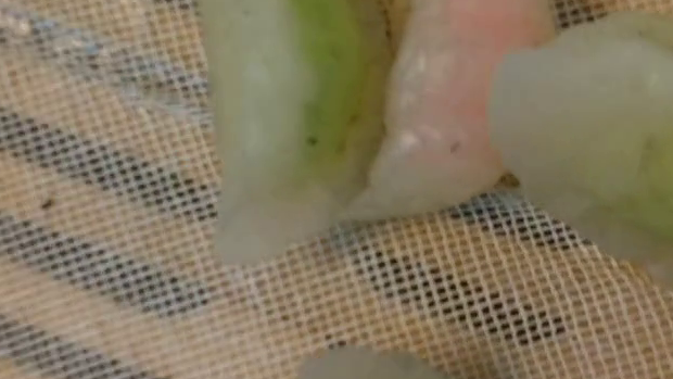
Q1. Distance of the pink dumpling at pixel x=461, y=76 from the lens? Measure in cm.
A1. Approx. 12 cm

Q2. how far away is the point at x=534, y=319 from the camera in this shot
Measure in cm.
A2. Approx. 13 cm

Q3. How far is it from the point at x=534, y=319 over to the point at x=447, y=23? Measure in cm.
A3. Approx. 4 cm

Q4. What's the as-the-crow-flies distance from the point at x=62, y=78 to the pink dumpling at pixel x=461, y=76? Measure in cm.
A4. Approx. 6 cm

